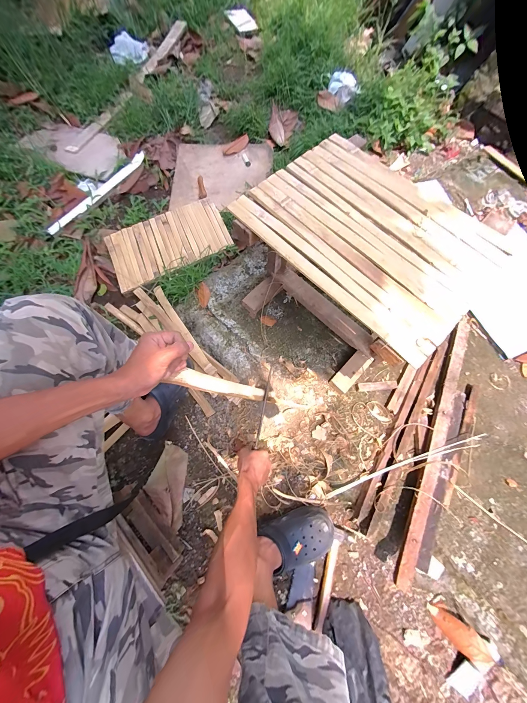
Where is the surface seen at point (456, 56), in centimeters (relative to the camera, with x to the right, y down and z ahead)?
(94.2, -144.3, 121.2)

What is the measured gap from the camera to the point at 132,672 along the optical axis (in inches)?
12.66

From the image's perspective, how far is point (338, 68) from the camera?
125.6cm

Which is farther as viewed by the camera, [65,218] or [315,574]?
[65,218]

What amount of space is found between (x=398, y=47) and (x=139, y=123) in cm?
150.5

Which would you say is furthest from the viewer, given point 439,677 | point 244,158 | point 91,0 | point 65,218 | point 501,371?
point 91,0

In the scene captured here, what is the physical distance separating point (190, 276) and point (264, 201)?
0.43m

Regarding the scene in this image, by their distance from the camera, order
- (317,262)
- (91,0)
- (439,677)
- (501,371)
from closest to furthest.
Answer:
1. (317,262)
2. (439,677)
3. (501,371)
4. (91,0)

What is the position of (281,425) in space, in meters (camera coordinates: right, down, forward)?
(0.056, 0.225, 0.758)

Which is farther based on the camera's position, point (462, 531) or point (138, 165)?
point (138, 165)

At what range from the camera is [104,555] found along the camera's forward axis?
0.39 m

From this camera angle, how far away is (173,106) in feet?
4.08

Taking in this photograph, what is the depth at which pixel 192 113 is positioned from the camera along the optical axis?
4.211 feet

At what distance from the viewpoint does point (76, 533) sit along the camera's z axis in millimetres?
375

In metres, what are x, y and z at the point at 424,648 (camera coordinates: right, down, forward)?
(0.397, 0.731, 0.610)

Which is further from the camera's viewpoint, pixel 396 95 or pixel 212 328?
pixel 396 95

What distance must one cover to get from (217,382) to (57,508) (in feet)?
1.05

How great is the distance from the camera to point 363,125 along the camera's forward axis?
1.11 m

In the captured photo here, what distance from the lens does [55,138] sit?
1243mm

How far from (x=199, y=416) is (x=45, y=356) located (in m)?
0.50

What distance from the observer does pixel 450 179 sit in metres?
1.11

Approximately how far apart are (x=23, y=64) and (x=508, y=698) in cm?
297.8

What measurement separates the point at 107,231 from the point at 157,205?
242 millimetres
